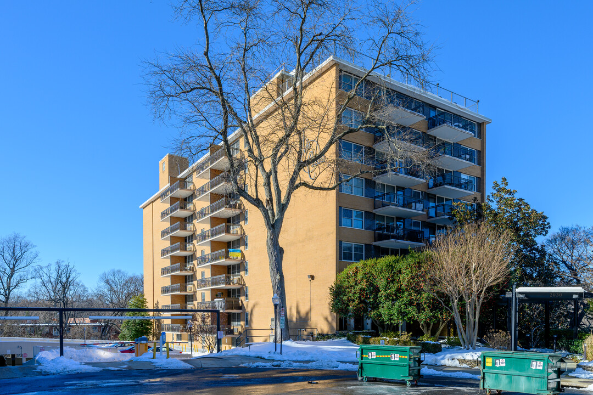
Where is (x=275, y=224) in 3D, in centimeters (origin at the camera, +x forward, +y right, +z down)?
(2888, -113, 146)

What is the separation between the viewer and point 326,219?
37.1 m

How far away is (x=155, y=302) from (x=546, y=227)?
50583 millimetres

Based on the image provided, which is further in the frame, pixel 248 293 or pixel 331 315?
pixel 248 293

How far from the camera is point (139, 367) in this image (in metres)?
20.5

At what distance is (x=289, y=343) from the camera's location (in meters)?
27.8

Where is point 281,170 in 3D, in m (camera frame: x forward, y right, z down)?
(42.38, -1.22, -2.15)

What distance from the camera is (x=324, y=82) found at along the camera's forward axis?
37.9 meters

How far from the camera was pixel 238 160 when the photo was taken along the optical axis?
2855 cm

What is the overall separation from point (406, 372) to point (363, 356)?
1555 mm

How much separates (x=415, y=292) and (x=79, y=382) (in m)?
19.1

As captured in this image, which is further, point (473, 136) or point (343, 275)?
point (473, 136)

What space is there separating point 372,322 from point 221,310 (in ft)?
55.6

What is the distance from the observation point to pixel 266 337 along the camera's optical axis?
4266 cm

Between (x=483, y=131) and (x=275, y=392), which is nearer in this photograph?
(x=275, y=392)

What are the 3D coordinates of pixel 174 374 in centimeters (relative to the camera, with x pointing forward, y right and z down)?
(1822, -421, 616)

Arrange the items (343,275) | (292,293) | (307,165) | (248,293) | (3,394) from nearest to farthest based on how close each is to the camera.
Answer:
(3,394) < (307,165) < (343,275) < (292,293) < (248,293)

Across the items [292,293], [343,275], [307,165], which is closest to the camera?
[307,165]

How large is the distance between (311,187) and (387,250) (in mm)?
13100

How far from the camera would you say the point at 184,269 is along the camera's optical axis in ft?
200

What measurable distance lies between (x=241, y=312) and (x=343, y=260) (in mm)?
15834

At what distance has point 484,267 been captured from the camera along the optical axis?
2478 centimetres

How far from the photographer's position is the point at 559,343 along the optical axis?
27.5 m
